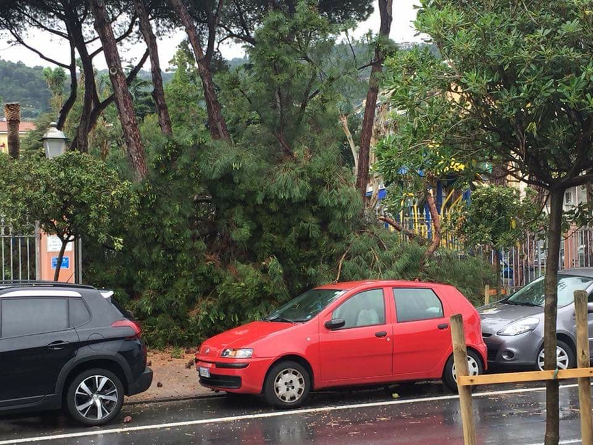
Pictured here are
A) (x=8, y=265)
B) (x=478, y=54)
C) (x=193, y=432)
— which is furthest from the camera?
(x=8, y=265)

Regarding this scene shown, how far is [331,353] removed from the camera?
9.40m

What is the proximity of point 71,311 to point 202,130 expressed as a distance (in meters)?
5.73

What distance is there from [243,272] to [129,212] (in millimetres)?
2553

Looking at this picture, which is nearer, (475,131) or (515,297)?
(475,131)

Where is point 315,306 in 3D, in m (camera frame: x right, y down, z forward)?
(0.25, 1.14, 9.92)

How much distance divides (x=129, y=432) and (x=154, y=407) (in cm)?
150

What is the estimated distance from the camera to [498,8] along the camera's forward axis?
18.7 feet

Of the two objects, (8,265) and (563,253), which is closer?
(8,265)

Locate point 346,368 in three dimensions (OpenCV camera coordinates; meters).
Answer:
(0.64, 1.87, 9.48)

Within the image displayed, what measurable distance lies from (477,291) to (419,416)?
25.5 ft

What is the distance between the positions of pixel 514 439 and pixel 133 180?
8806 millimetres

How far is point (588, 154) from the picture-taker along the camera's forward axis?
18.7 ft

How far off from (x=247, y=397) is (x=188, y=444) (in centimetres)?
263

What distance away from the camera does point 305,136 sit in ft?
49.3

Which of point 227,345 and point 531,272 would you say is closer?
point 227,345

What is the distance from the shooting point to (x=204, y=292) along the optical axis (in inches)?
553

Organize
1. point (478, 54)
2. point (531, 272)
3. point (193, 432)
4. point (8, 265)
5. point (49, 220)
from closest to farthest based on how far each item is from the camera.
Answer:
point (478, 54) → point (193, 432) → point (49, 220) → point (8, 265) → point (531, 272)

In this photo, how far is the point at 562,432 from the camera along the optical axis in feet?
26.1

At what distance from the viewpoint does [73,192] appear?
1085 cm

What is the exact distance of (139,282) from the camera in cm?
1384

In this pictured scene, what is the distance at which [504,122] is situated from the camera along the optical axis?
218 inches

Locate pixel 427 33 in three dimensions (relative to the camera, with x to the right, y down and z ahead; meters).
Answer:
(1.06, -1.53, 5.94)
